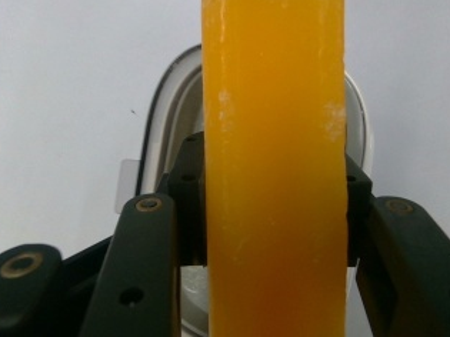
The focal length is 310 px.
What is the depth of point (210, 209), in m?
0.076
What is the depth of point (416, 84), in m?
0.167
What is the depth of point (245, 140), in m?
0.071
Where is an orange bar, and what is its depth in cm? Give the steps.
Pixel: (272, 33)
Endpoints: (206, 166), (343, 164)
Apparent span = √((343 - 206)² + (166 - 164)²) = 137 px
True span ≈ 3.3 cm
Distance = focal length · true span / apparent span = 310 · 3.3 / 137 = 7.5 cm
